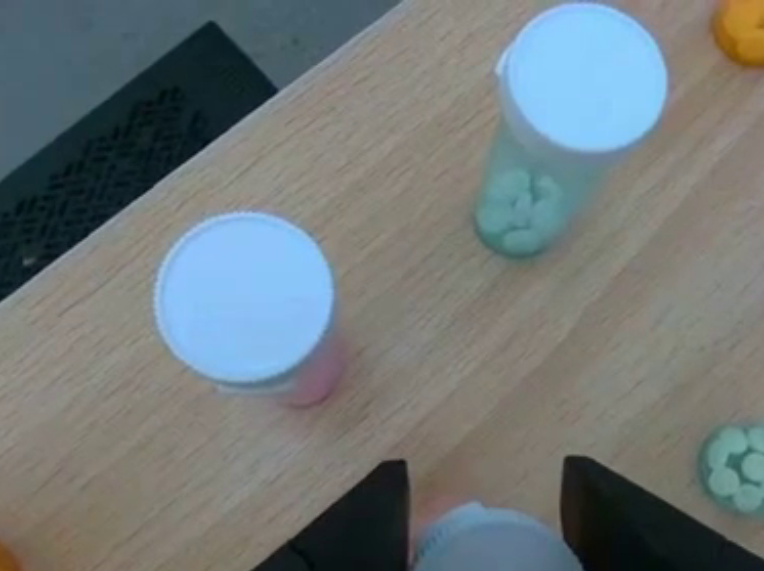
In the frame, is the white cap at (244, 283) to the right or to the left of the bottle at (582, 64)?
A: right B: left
B: left
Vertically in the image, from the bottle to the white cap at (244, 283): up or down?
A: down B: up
A: down
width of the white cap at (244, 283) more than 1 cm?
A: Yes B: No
A: Yes
